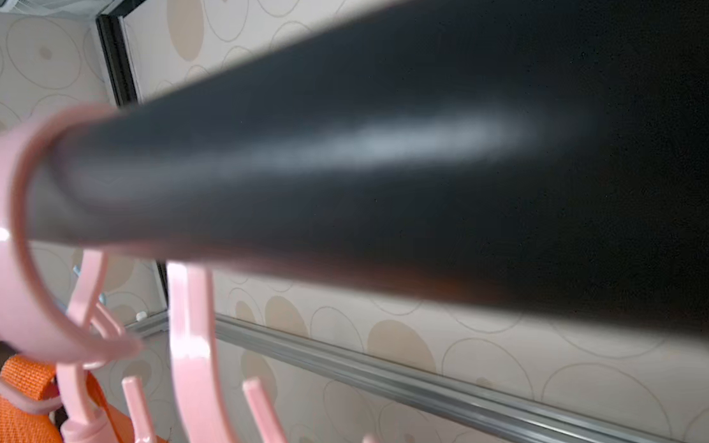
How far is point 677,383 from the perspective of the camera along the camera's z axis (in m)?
0.326

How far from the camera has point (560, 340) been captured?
381mm

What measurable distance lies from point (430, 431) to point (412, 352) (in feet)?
0.337

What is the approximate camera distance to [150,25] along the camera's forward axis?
2.373 ft

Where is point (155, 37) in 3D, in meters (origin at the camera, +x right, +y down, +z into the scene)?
(-0.319, -0.271, 0.722)

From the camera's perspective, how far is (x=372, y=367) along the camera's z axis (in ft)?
1.734

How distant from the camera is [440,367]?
18.87 inches

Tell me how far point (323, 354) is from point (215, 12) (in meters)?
0.456

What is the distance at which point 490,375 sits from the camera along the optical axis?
17.20 inches

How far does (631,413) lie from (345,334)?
0.334 m

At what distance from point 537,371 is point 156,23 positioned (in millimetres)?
718

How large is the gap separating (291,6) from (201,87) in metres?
0.496

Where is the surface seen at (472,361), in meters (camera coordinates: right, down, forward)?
(0.127, 0.143, 0.448)

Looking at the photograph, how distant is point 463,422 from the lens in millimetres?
433

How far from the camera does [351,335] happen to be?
22.39 inches

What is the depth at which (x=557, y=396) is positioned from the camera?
394 millimetres

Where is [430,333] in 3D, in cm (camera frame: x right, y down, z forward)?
(8.7, 12.2, 47.9)
